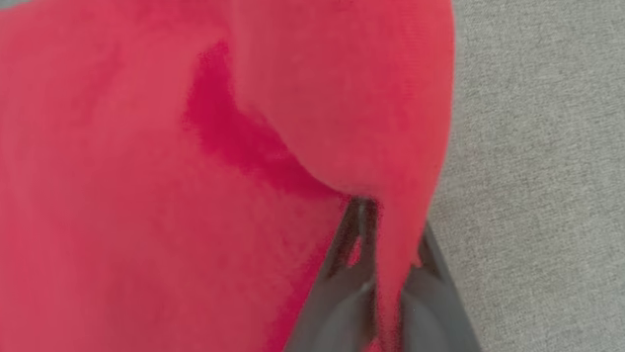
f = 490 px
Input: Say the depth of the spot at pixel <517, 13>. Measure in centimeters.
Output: 20cm
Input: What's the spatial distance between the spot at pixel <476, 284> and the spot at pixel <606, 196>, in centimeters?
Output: 7cm
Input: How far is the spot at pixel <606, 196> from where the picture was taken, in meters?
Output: 0.19m
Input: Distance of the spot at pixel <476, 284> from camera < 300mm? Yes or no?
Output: Yes
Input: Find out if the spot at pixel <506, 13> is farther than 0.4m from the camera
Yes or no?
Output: No
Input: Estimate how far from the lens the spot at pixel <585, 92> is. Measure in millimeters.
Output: 197mm
